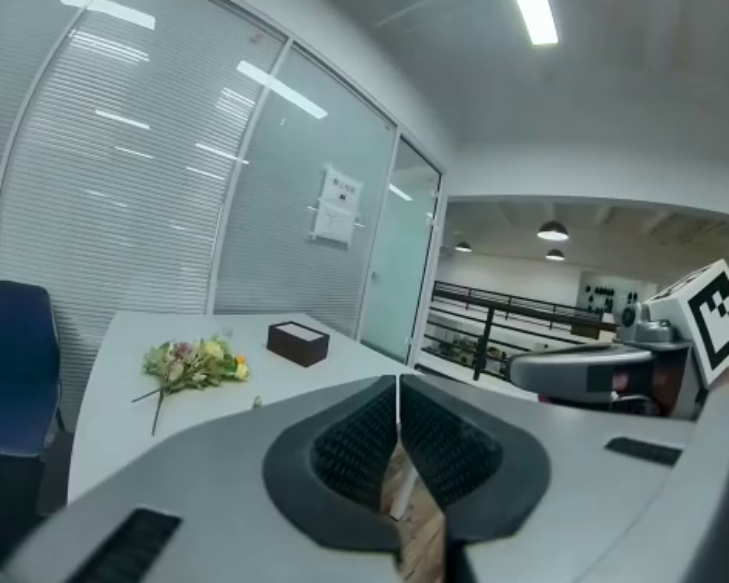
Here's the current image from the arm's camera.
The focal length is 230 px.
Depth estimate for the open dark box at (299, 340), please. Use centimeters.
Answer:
around 81.6 cm
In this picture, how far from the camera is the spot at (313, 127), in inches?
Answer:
around 49.0 in
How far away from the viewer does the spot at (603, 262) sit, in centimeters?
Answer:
around 344.5 cm
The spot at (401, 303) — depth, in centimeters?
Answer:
around 239.6 cm
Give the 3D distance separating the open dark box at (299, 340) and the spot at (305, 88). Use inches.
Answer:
around 57.1 in
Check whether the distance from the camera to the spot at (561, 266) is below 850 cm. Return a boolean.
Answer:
true
